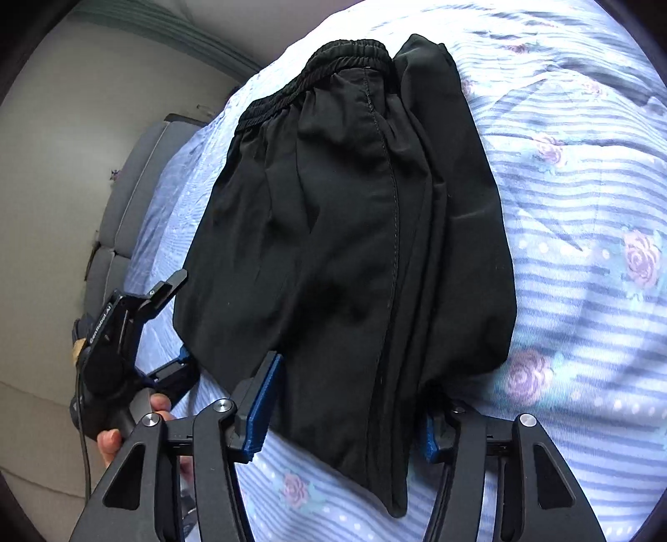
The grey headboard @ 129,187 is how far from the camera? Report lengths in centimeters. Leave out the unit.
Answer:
110.2
